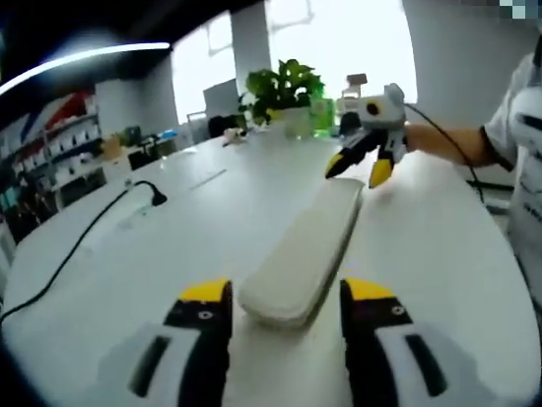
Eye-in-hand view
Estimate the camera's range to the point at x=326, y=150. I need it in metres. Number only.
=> 0.59
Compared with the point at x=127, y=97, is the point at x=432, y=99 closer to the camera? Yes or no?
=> yes
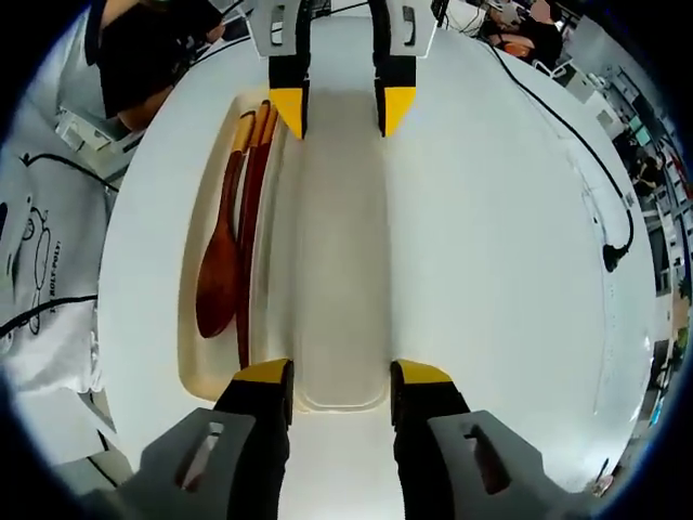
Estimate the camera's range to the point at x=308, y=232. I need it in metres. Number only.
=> 0.13
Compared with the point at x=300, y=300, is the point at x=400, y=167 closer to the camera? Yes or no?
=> no
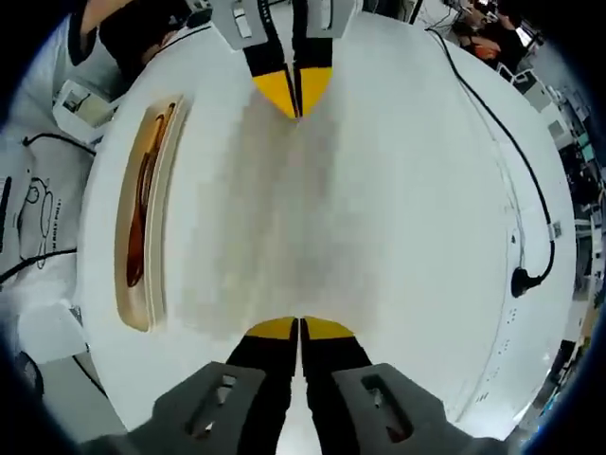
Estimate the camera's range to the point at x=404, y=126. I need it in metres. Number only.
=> 0.16
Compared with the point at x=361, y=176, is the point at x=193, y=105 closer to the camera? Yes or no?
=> no
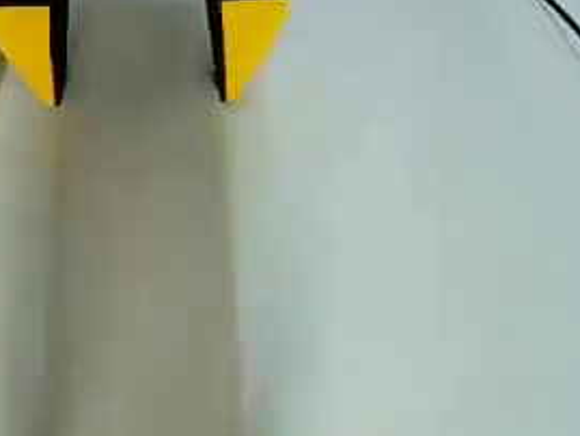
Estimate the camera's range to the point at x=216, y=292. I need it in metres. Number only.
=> 0.13
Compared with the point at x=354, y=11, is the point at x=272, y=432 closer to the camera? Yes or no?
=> yes
